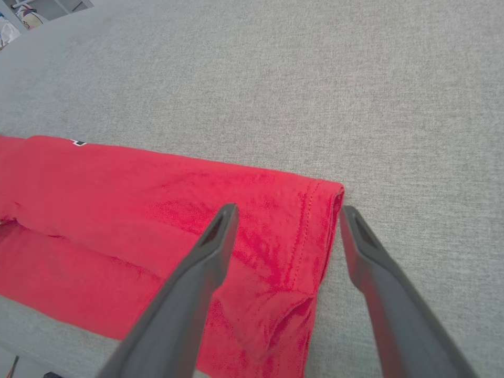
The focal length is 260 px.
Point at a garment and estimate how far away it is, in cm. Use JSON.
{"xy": [77, 217], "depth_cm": 20.4}
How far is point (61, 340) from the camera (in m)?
0.189
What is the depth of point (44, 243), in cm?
21.5
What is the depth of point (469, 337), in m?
0.126
